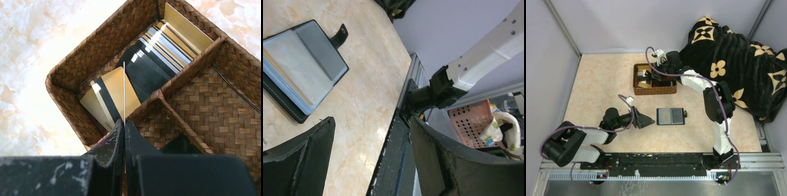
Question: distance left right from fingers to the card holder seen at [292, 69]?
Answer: 99 millimetres left.

